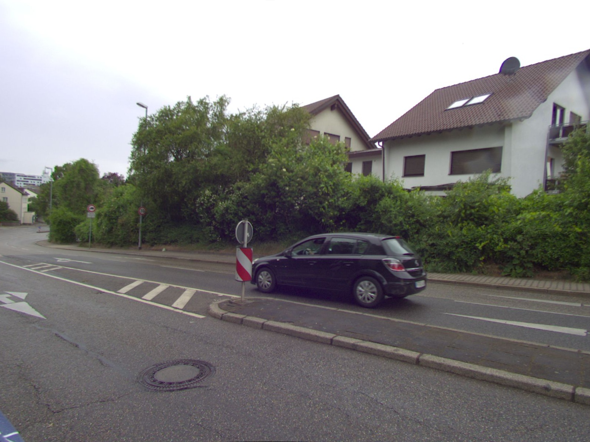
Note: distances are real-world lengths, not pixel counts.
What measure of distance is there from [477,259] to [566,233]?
8.32 feet

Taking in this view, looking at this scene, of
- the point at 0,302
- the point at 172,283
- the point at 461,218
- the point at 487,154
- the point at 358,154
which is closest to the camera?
the point at 0,302

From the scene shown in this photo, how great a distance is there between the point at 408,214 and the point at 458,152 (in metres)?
9.67

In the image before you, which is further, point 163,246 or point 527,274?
point 163,246

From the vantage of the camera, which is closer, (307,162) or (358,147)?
(307,162)

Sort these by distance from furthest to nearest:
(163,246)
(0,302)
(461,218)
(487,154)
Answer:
(163,246), (487,154), (461,218), (0,302)

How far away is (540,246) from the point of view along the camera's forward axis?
37.9 feet

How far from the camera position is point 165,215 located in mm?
24898

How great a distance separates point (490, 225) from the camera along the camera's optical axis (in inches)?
510

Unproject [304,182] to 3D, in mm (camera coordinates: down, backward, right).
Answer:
(-1648, -16386, 390)

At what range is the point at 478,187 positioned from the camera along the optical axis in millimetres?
13379

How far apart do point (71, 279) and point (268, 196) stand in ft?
30.4

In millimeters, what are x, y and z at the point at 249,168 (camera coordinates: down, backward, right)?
(-2863, -20542, -2559)

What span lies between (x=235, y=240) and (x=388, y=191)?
32.0 ft

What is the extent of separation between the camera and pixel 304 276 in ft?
26.2

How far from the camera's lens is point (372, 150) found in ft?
103

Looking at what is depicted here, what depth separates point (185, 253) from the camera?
22.5 m

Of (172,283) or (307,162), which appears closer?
(172,283)

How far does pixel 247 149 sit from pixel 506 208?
513 inches

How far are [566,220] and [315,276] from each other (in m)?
8.45

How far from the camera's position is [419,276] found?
6.53 metres

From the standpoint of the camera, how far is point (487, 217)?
1336cm

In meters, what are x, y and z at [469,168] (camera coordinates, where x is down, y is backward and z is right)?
(-2.94, -21.91, 10.02)
